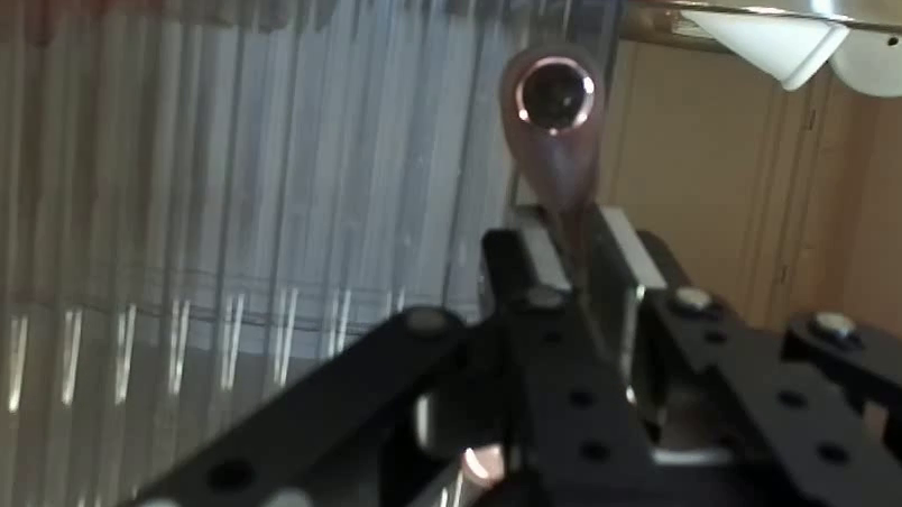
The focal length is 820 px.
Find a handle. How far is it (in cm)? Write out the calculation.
Location: (558, 158)
Opposite edges: (512, 155), (598, 162)
Apparent size = √((598 − 512)² + (162 − 155)²) = 86 px
Actual size ≈ 1.8 cm
Depth = focal length × actual size / apparent size = 820 × 1.8 / 86 = 17.2 cm
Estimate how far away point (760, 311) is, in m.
0.485
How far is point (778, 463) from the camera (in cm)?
8.9
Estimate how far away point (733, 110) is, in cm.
47.1
